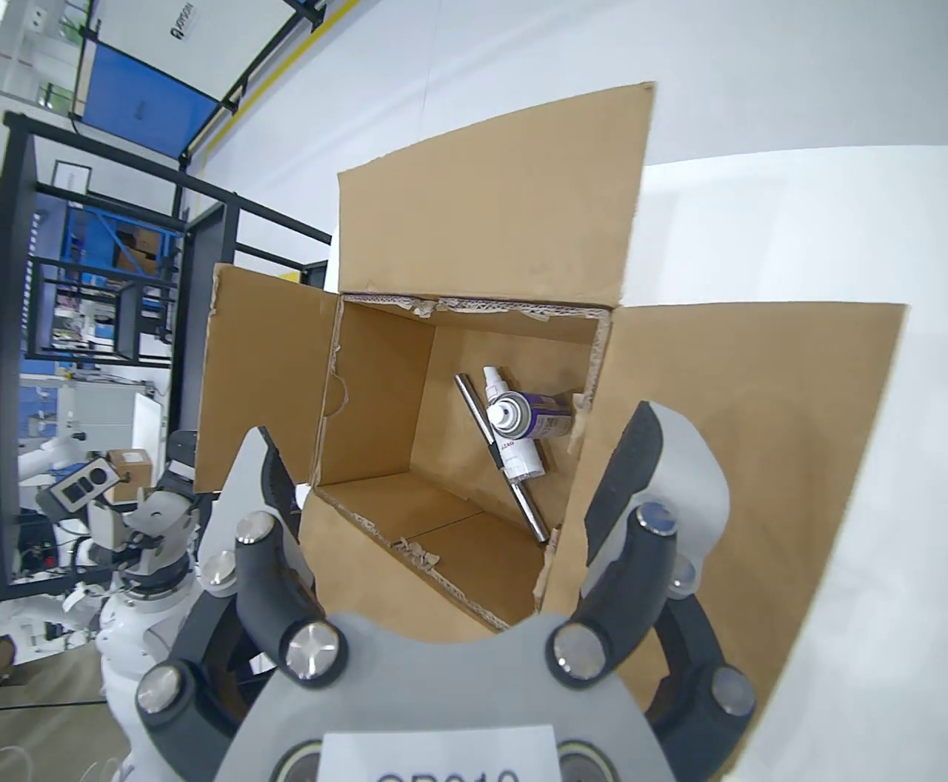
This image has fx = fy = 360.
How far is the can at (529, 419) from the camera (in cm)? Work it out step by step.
True span ≈ 4.0 cm
Endpoints: (529, 393), (529, 438)
Span in pixels = 438 − 393 = 45 px
Distance from the camera = focal length × true span ÷ span in pixels = 360 × 4.0 ÷ 45 = 32.0 cm
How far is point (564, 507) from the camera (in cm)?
37.7
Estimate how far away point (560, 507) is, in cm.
38.0
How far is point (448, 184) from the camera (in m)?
0.273
